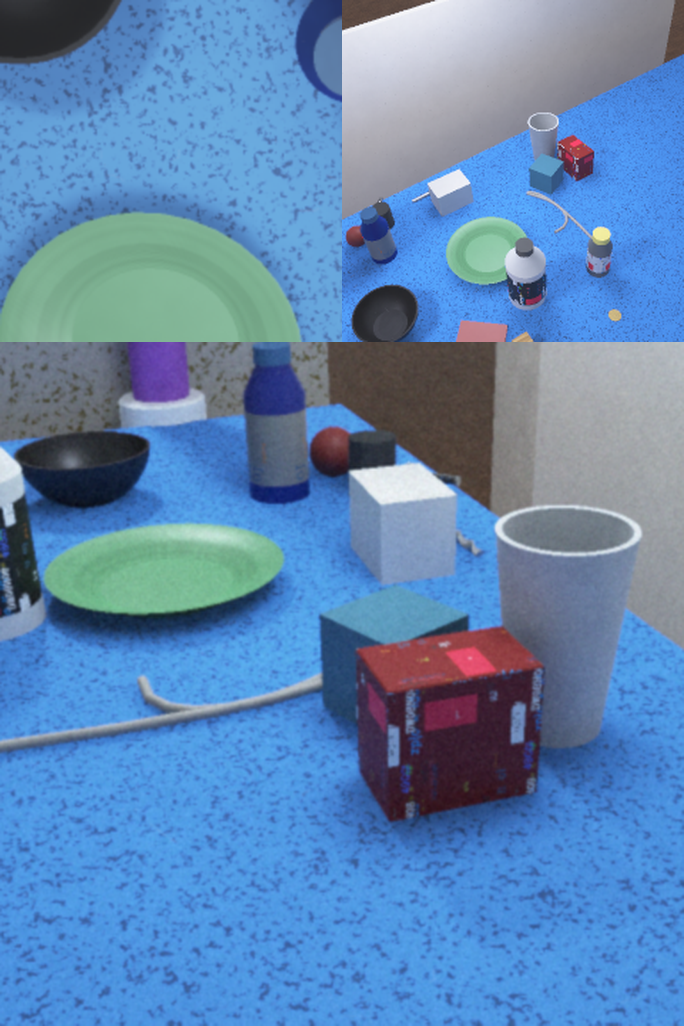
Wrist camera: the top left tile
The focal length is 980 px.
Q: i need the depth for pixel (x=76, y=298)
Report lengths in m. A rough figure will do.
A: about 0.54 m
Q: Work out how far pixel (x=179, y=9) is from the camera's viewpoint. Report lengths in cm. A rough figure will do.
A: about 49 cm
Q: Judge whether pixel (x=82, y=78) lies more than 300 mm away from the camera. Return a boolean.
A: true
